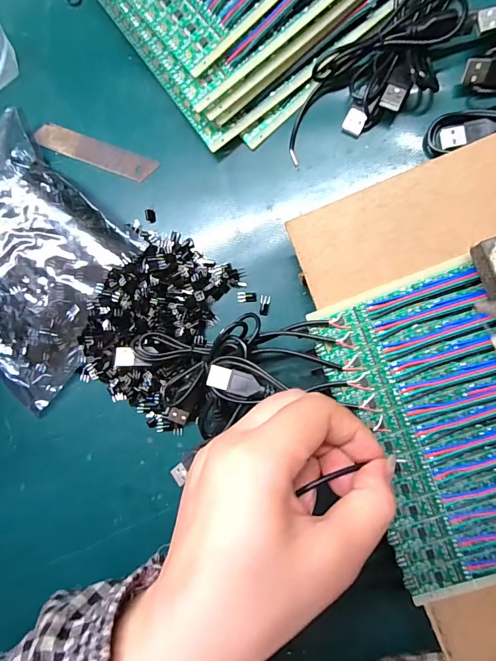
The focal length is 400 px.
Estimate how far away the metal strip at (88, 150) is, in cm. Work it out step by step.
Edge pixels: (35, 131), (152, 174)
Real size ≈ 8.8 cm
Size in pixels = sqrt((152 - 35)^2 + (174 - 131)^2) = 125 px
Depth = focal length * real size / size in pixels = 400 * 8.8 / 125 = 28.2 cm
